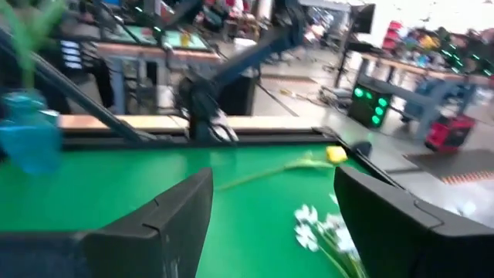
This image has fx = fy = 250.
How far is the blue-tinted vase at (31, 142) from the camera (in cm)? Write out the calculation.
Actual size ≈ 13.7 cm
Endpoints: (31, 91), (31, 173)
Size in pixels = 173 - 91 = 82 px
Distance = focal length × actual size / size in pixels = 250 × 13.7 / 82 = 41.8 cm
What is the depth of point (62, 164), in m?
0.458
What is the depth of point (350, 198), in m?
0.091
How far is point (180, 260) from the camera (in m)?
0.070
